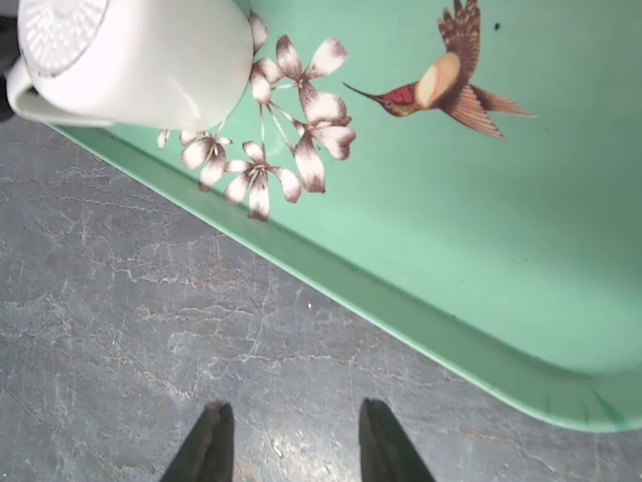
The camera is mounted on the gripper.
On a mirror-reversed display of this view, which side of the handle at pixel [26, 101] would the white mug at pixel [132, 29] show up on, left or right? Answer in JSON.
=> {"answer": "left"}
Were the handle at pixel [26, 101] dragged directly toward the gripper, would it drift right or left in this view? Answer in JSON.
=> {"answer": "right"}
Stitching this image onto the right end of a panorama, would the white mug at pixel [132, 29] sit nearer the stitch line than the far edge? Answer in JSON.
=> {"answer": "yes"}
